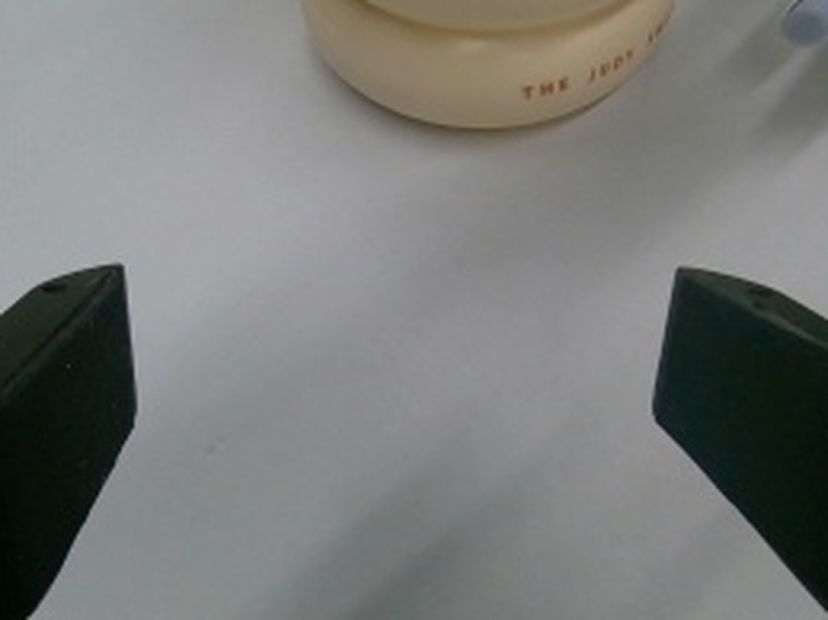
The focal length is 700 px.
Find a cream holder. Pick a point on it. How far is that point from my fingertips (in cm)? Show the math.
Where the fingertips would meet: pixel (413, 313), depth ≈ 11.2 cm
Cream holder: pixel (484, 20), depth ≈ 15.3 cm
Forward = object depth - fingertip depth = 15.3 - 11.2 = 4.1 cm
Right of the fingertips ≈ 2.0 cm
Down from the fingertips ≈ -6.4 cm
Total distance = √(forward² + right² + down²) = √(4.1² + 2.0² + (-6.4)²) = 7.9 cm
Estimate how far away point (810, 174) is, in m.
0.177
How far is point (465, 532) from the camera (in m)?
0.141
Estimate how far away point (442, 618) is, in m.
0.133
